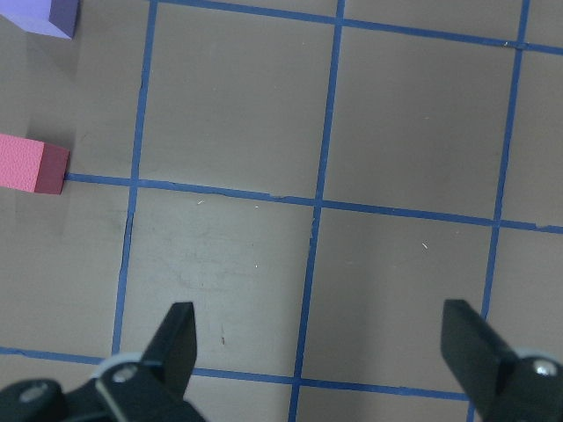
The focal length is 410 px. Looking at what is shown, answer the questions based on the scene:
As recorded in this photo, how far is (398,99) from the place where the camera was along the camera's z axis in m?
0.539

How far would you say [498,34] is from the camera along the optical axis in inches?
21.33

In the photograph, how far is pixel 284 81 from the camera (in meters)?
0.533

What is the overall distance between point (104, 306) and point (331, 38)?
45.6cm

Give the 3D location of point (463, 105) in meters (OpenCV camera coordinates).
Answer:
(0.230, -0.137, 0.542)

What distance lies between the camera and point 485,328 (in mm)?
121

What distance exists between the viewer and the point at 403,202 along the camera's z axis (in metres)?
0.542

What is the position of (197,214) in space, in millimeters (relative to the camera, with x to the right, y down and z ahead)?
(-118, 5, 533)

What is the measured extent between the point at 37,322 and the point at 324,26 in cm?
53.3

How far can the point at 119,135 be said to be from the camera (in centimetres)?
52.7

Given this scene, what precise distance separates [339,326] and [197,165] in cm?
28.1

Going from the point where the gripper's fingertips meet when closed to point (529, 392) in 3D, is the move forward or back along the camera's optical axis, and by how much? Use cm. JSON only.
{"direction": "back", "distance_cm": 7.0}

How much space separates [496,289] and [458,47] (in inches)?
12.83

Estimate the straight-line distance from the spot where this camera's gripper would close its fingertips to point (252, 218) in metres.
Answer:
0.382

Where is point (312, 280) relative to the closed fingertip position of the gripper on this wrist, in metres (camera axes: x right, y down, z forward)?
(0.020, 0.055, 0.381)

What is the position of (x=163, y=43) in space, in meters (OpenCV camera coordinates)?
(-0.161, -0.214, 0.527)

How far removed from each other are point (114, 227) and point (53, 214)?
0.080 m

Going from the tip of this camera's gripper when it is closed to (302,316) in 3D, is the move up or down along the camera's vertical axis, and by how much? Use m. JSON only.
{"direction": "down", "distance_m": 0.101}

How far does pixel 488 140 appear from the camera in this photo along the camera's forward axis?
21.42 inches

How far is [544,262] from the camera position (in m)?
0.551

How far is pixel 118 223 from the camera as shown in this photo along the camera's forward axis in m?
0.530

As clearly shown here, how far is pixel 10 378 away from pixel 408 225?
0.555 meters
